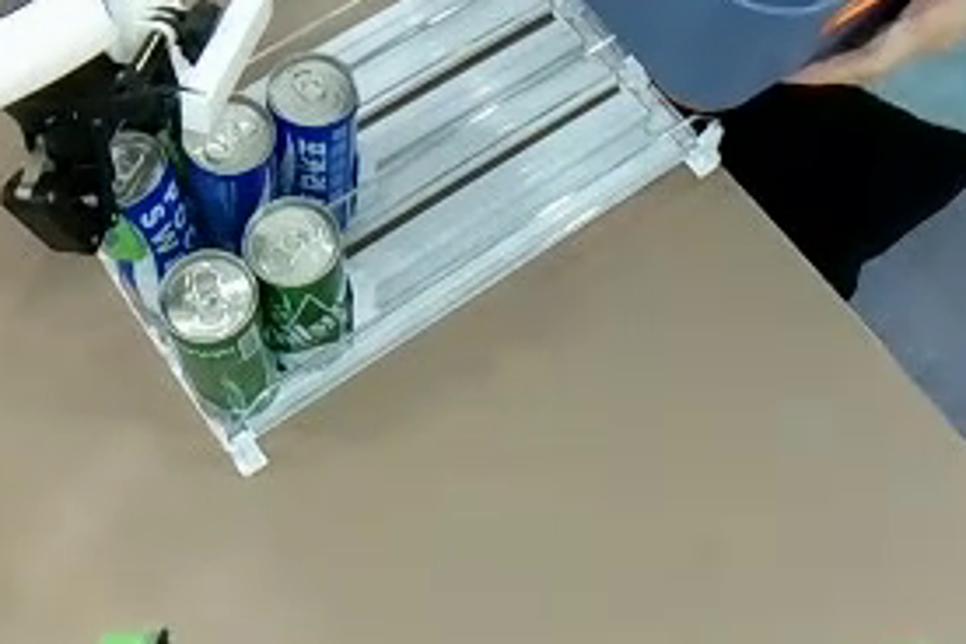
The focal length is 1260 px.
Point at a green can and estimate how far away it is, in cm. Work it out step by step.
Location: (211, 323)
Opposite edges: (175, 343), (257, 324)
Size in the image = √((257 - 175)² + (343 - 324)²) = 84 px
Actual size ≈ 4.3 cm
Distance from the camera = focal length × actual size / size in the image = 1260 × 4.3 / 84 = 64.5 cm
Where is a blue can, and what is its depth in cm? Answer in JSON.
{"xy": [313, 92], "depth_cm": 68.8}
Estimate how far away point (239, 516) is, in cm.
73.4
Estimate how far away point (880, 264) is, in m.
1.852
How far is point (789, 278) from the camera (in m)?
0.814
